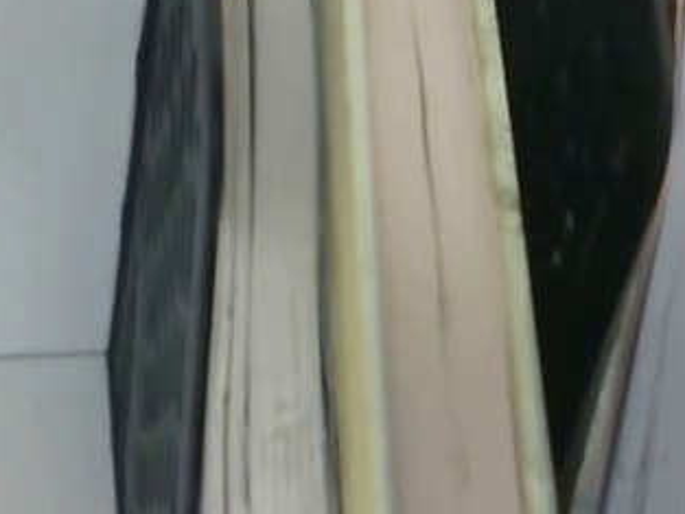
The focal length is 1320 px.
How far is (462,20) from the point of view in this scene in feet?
0.556

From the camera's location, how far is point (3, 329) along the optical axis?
0.447 metres

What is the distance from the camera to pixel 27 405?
0.469 metres

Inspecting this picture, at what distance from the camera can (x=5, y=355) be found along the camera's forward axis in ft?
1.524
